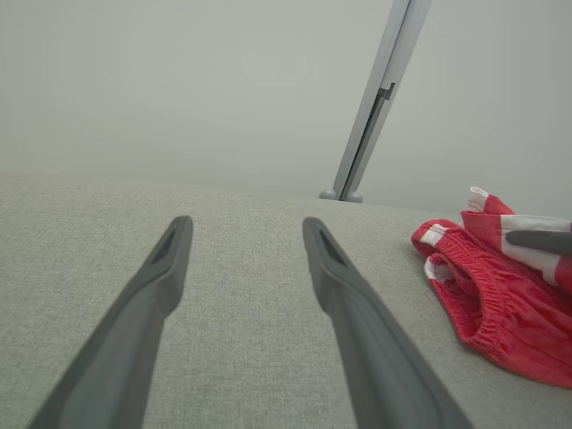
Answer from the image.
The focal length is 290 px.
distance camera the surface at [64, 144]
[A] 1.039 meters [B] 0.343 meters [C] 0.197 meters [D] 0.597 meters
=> [D] 0.597 meters
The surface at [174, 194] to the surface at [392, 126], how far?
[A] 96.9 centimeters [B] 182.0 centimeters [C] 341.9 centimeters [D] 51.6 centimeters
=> [D] 51.6 centimeters
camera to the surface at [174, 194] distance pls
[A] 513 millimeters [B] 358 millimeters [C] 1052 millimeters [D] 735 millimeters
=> [B] 358 millimeters
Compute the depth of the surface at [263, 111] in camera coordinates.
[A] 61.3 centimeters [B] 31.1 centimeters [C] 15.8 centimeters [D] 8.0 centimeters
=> [A] 61.3 centimeters
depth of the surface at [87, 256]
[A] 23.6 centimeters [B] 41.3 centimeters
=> [A] 23.6 centimeters
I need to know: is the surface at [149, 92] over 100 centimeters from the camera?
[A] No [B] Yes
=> [A] No
